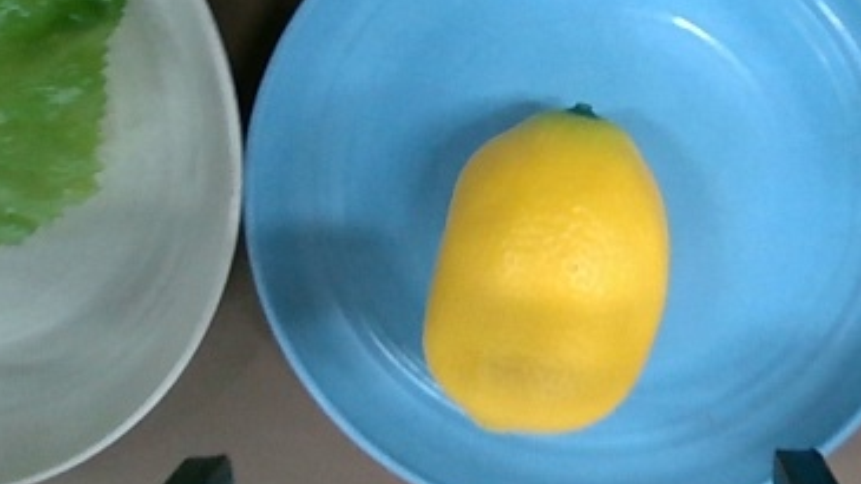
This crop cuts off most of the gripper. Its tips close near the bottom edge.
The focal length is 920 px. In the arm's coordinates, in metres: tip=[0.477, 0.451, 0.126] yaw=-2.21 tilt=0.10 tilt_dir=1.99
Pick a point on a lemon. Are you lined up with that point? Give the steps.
Lemon: at (548, 272)
Going straight down, the gripper lands at: (528, 340)
Offset right in the image: about 0.005 m
Offset up in the image: about 0.017 m
Image right, in the arm's axes = (cos(yaw), sin(yaw)) = (cos(-2.21), sin(-2.21)) = (-0.597, -0.803)
Image up, in the arm's axes = (-sin(yaw), cos(yaw)) = (0.803, -0.597)
Move = offset right * image right + offset up * image up = 0.005 * (-0.597, -0.803) + 0.017 * (0.803, -0.597) = (0.011, -0.014) m
Target = tip + move = (0.477, 0.451) + (0.011, -0.014) = (0.488, 0.437) m
Distance to move = sqrt(0.011^2 + (-0.014)^2) = 0.018 m
Lined up (within 0.02 m)? 0.018 < 0.02, so yes
